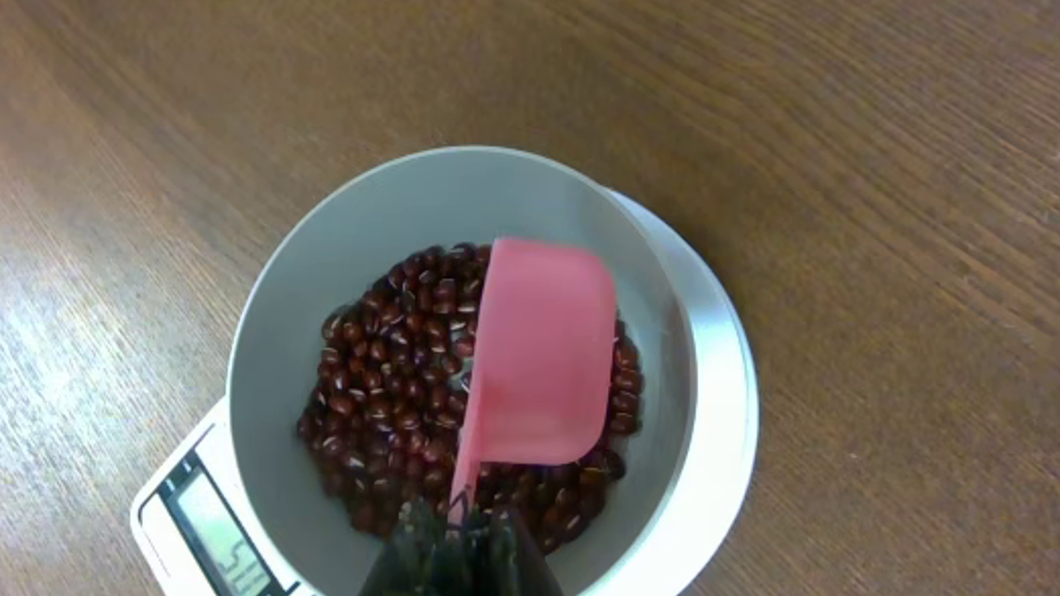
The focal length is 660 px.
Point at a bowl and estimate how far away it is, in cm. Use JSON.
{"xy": [460, 194], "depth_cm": 19.1}
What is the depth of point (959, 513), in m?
0.20
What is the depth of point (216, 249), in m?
0.30
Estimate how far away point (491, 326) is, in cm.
12.3
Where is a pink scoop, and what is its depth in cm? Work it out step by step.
Position in the image: (546, 330)
Endpoints: (526, 463), (560, 246)
Apparent size = √((560 - 526)² + (463 - 246)²) = 220 px
Real size ≈ 4.2 cm
Depth = focal length · real size / apparent size = 660 · 4.2 / 220 = 12.6 cm
